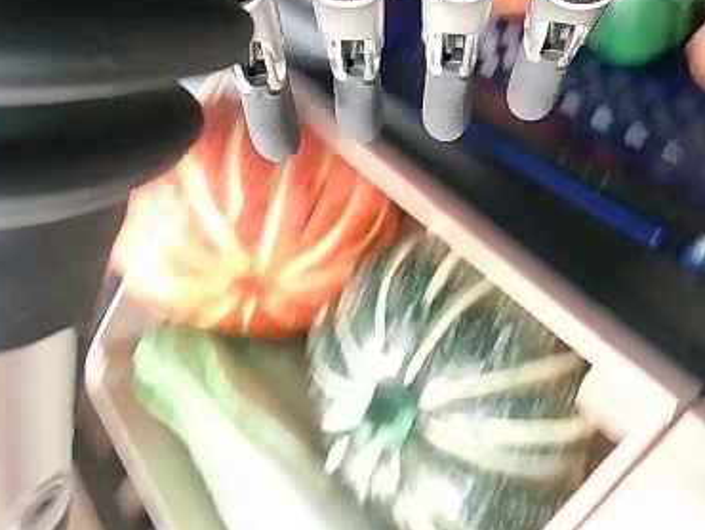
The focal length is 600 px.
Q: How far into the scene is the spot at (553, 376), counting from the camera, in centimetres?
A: 38.1 centimetres
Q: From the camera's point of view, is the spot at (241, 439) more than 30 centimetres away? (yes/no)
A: Yes
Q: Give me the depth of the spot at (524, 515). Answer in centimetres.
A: 38.5 centimetres
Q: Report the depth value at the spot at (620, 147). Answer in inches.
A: 18.1 inches
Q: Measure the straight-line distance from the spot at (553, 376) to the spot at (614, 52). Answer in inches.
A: 11.4 inches
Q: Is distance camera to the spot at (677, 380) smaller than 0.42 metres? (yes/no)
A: Yes
